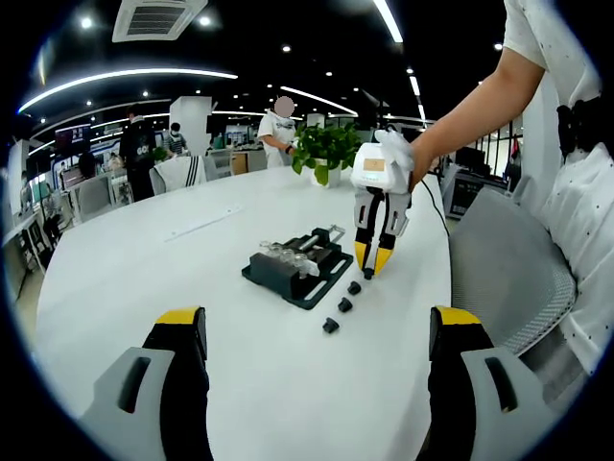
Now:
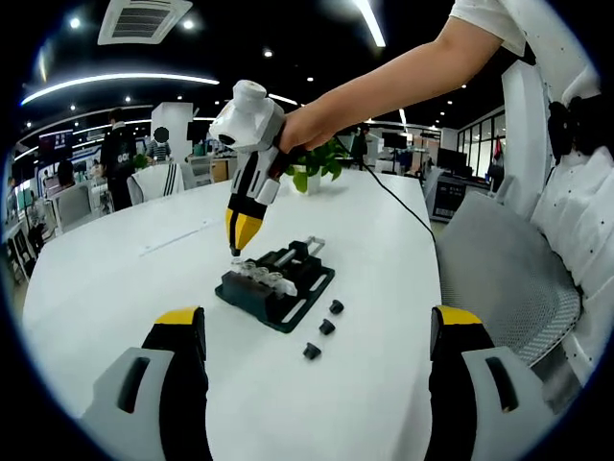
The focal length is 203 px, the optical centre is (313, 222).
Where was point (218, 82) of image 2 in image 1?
[236, 76]
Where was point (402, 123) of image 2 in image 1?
[421, 119]
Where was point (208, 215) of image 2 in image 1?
[232, 204]
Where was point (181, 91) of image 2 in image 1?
[199, 85]
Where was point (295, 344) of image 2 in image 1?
[316, 319]
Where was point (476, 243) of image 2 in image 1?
[487, 236]
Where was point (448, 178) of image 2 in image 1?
[466, 175]
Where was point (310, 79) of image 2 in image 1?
[329, 73]
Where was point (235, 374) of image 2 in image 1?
[259, 345]
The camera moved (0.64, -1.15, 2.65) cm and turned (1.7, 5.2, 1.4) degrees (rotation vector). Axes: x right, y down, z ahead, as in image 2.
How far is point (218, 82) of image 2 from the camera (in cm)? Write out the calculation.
In image 1: (236, 76)
Lens distortion: too large to triangulate
Depth ≈ 366.7 cm
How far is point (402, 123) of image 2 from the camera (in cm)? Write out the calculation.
In image 1: (421, 119)
Lens distortion: too large to triangulate
Depth ≈ 570.9 cm
